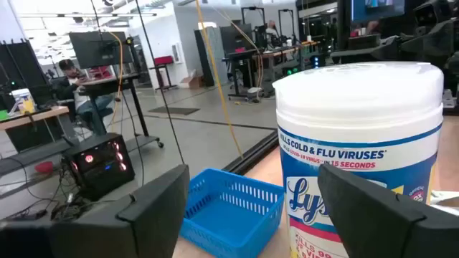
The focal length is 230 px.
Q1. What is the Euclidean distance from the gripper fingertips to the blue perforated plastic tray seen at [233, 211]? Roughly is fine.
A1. 276 millimetres

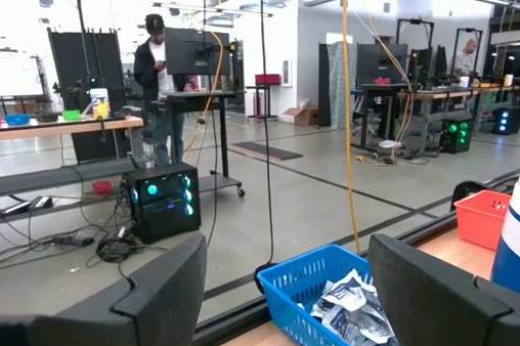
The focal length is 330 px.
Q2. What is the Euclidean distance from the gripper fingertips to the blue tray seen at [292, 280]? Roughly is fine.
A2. 258 millimetres

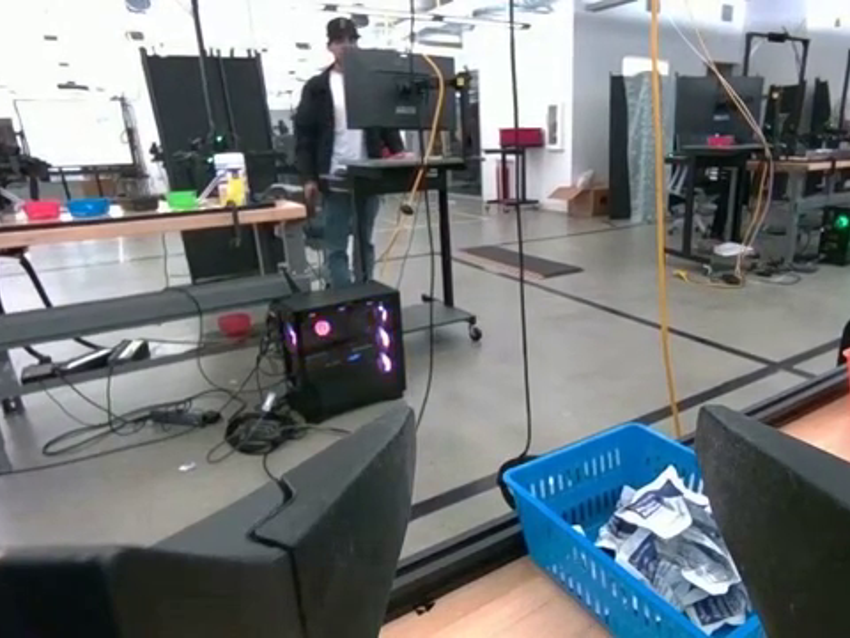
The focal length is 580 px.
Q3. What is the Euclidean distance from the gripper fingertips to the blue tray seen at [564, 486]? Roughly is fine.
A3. 258 millimetres

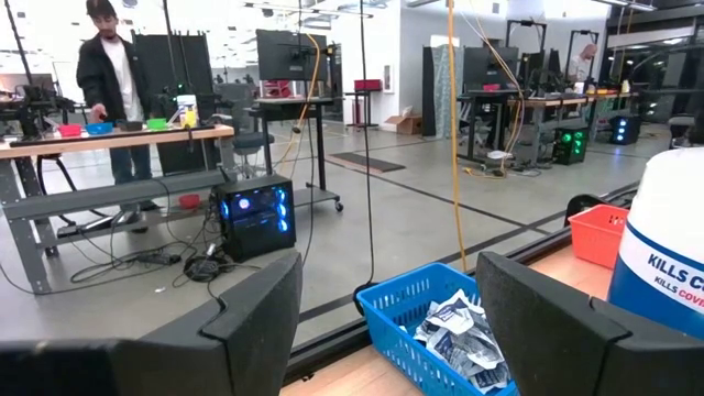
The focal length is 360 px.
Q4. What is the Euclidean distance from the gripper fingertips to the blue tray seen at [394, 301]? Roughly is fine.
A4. 258 millimetres

